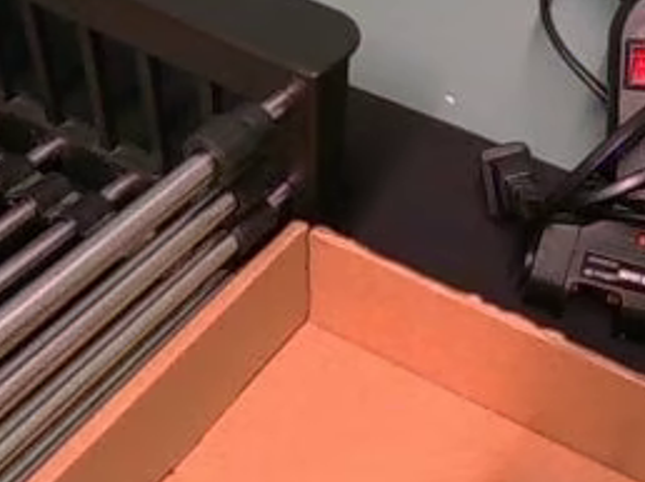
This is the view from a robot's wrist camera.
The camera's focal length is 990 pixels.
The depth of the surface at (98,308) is 0.236 m.
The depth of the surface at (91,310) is 0.235 m.
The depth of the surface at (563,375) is 0.262 m.
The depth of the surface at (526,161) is 0.334 m.
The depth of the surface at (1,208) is 0.342 m.
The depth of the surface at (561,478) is 0.271 m.
